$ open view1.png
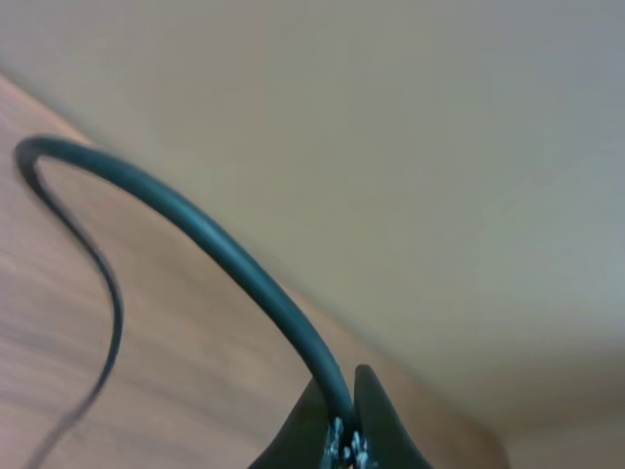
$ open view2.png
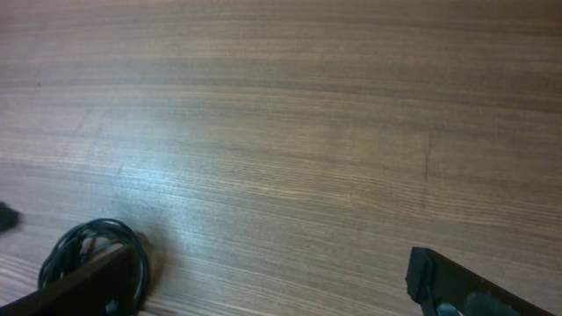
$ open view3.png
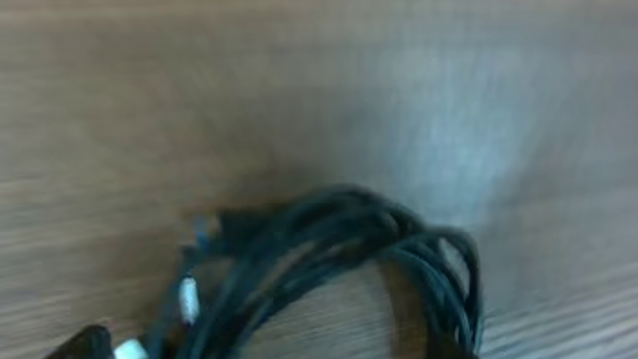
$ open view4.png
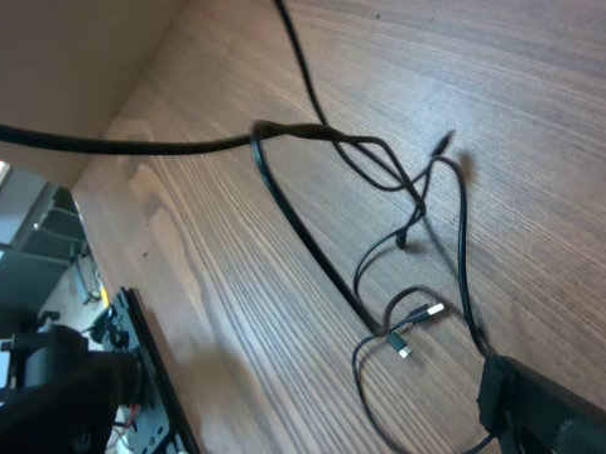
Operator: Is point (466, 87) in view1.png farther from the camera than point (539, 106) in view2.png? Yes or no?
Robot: Yes.
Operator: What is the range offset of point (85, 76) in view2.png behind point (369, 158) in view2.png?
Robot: 14.3 cm.
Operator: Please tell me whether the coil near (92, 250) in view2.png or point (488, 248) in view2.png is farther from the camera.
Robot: The coil near (92, 250) in view2.png.
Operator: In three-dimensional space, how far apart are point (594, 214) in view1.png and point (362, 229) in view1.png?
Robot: 30.8 cm.
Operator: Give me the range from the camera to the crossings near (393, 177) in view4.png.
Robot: 38.9 cm.
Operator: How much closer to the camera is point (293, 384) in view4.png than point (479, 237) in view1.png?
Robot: 18.2 cm.
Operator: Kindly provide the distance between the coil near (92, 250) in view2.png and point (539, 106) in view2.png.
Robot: 54.5 cm.
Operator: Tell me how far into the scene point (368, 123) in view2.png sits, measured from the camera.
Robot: 34.8 cm.
